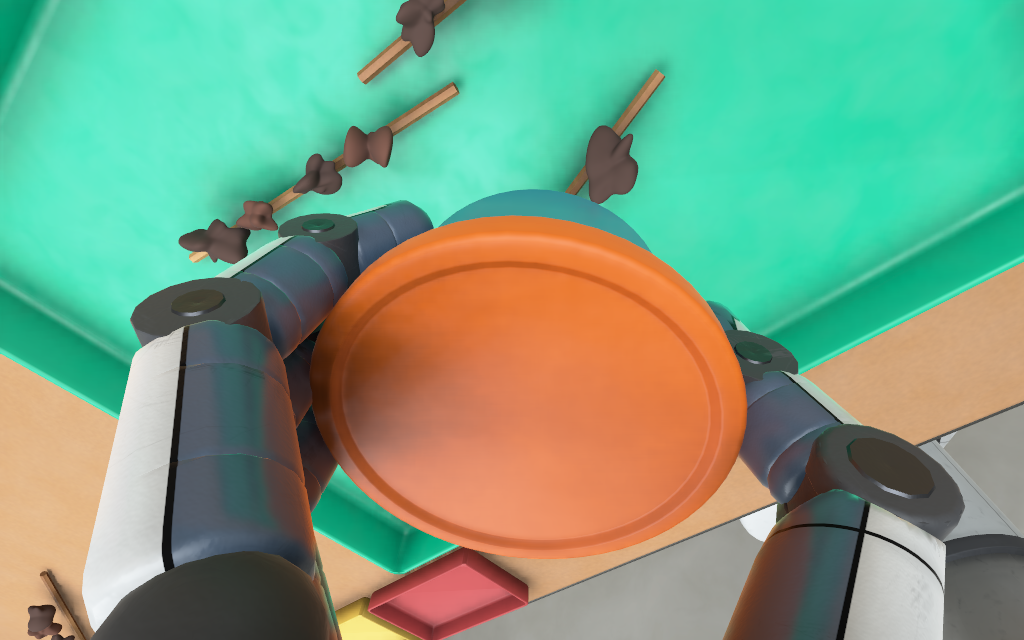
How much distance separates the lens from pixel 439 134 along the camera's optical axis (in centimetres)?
28.6

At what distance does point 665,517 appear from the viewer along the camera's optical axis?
11.4 centimetres

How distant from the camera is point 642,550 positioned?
0.525m

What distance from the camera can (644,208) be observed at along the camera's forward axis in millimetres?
306

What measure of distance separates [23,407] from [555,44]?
555mm

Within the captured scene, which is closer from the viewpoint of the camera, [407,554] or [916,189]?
[916,189]

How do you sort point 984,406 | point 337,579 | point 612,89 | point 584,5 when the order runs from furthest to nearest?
point 337,579
point 984,406
point 612,89
point 584,5

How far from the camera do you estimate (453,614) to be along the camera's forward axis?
2.015ft

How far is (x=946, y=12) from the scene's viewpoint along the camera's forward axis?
24.3 centimetres

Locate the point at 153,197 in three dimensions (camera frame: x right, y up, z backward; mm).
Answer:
(-237, 81, -315)

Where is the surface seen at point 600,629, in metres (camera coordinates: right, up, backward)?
(0.312, -1.091, -1.679)

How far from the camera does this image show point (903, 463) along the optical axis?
81mm

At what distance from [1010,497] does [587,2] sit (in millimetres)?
1628

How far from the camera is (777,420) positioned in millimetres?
94

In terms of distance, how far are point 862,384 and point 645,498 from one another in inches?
14.57

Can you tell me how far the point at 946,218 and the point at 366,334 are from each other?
37.4 centimetres

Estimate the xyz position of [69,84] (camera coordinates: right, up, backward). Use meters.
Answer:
(-0.259, 0.138, -0.278)

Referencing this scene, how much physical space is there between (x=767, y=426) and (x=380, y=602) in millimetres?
606

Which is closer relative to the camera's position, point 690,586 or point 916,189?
point 916,189

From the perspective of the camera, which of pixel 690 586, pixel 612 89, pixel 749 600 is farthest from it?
pixel 690 586

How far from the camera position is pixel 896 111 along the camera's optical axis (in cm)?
26.9

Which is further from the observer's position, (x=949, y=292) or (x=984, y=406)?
(x=984, y=406)

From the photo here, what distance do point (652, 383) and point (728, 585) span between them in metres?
1.739
